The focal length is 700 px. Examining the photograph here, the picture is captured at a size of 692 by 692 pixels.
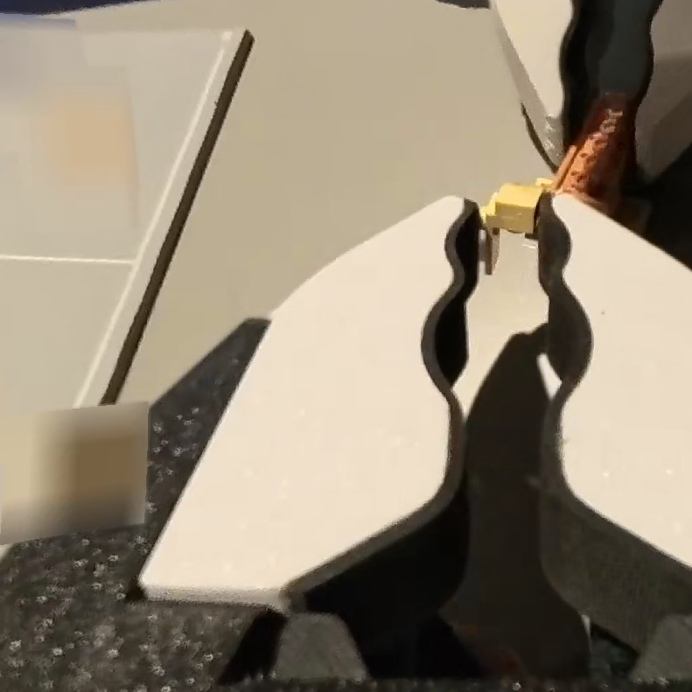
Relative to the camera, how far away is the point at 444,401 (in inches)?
3.26

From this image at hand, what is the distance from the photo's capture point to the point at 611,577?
0.068 meters

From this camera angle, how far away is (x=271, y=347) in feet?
0.311

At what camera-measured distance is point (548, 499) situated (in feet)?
0.234
